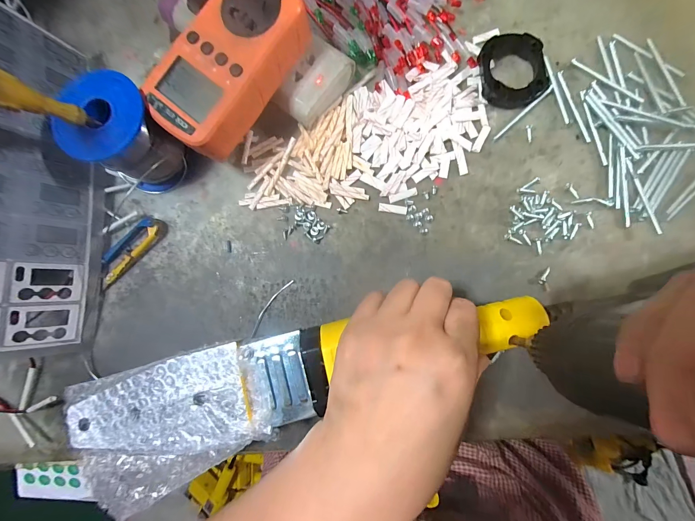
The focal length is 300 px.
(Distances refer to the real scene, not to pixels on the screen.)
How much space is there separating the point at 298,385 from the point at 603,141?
0.974 ft

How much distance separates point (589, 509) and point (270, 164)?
0.48 m

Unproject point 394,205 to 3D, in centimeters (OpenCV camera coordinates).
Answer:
(3.9, -4.5, 24.2)

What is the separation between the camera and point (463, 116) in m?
0.24

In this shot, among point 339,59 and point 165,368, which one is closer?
point 165,368

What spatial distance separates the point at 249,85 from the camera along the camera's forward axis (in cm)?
20.4

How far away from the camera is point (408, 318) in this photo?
0.16 metres

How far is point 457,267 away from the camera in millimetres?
234

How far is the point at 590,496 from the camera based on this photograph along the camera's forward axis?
13.25 inches

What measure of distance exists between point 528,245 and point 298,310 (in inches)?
7.46

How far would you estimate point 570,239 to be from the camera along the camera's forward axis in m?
0.23

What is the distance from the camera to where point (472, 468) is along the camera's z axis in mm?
306

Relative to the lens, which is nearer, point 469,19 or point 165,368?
point 165,368

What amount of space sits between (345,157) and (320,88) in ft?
0.18

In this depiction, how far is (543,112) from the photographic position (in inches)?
9.50

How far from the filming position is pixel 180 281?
254mm

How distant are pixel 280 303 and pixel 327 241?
0.209 ft

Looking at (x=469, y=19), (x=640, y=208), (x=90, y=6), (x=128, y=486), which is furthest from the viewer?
(x=90, y=6)

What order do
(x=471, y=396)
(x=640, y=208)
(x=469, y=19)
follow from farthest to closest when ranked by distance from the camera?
(x=469, y=19), (x=640, y=208), (x=471, y=396)

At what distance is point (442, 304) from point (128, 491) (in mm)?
241

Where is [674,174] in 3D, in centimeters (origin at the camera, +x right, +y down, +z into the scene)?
(24.9, -6.6, 22.5)

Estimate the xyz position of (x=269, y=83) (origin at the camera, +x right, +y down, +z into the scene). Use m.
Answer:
(-0.058, -0.131, 0.218)

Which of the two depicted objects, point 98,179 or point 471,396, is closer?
point 471,396
